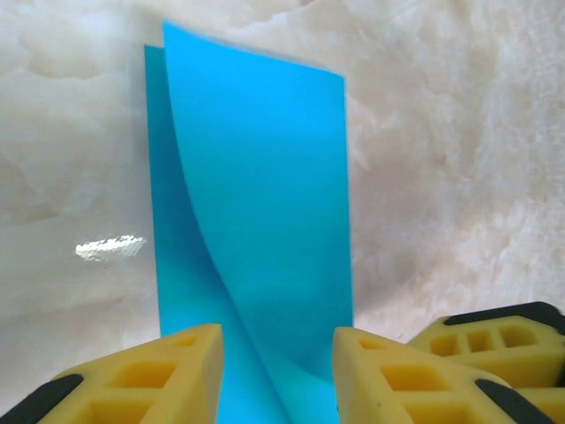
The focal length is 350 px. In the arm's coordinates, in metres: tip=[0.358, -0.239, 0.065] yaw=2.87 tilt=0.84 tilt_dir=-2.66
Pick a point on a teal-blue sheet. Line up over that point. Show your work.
Teal-blue sheet: at (248, 146)
Spot straight below the gripper: (196, 311)
Offset right in the picture ~ 0.021 m
Offset up in the picture ~ 0.067 m
Picture right, in the arm's axes = (cos(yaw), sin(yaw)) = (cos(2.87), sin(2.87)) = (-0.963, 0.268)
Picture up, in the arm's axes = (-sin(yaw), cos(yaw)) = (-0.268, -0.963)
Move = offset right * picture right + offset up * picture up = 0.021 * (-0.963, 0.268) + 0.067 * (-0.268, -0.963) = (-0.038, -0.059) m
Goal = tip + move = (0.358, -0.239) + (-0.038, -0.059) = (0.320, -0.298) m
Length of the move = sqrt((-0.038)**2 + (-0.059)**2) = 0.070 m
Lined up already (within 0.02 m)? 0.070 >= 0.02, so no
